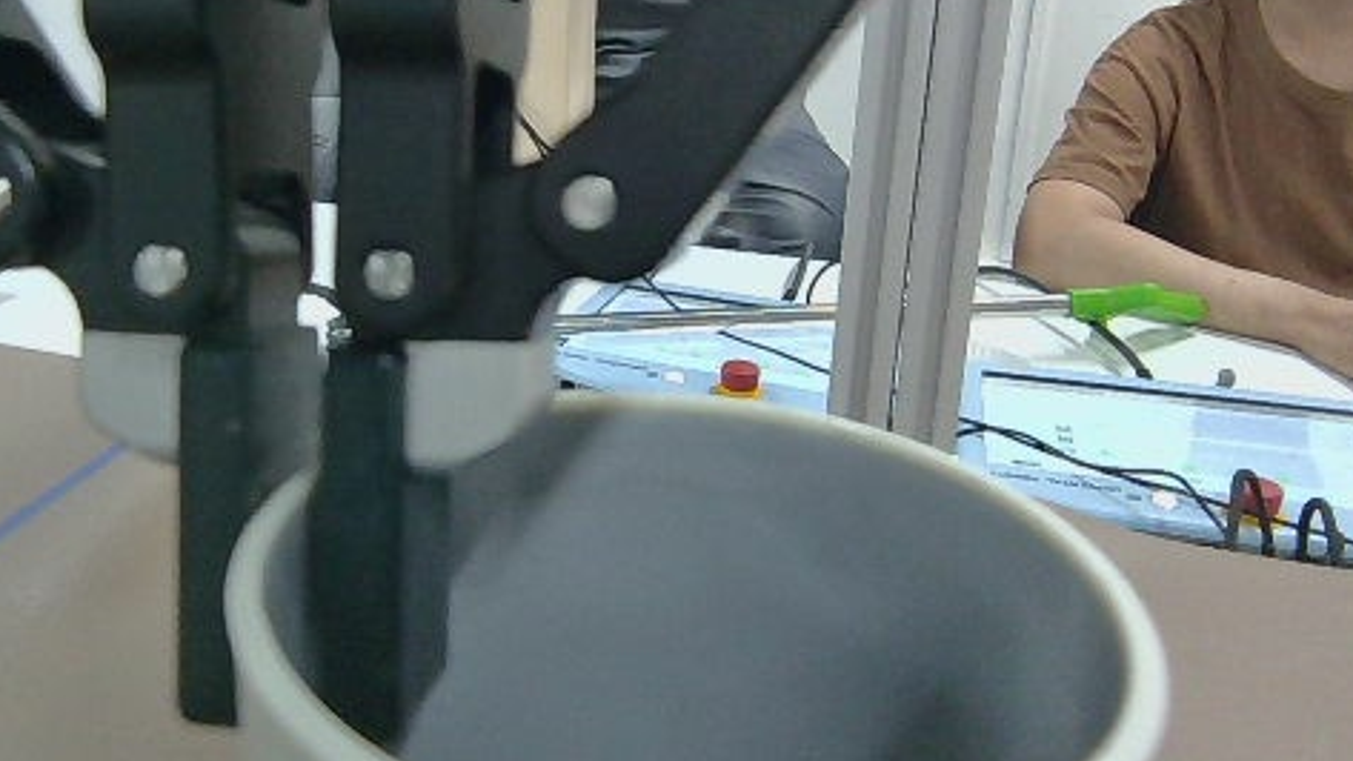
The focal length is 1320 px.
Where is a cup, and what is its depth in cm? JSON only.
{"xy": [782, 670], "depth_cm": 15.6}
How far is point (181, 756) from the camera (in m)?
0.485
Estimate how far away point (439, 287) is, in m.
0.119
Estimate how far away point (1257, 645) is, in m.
0.561
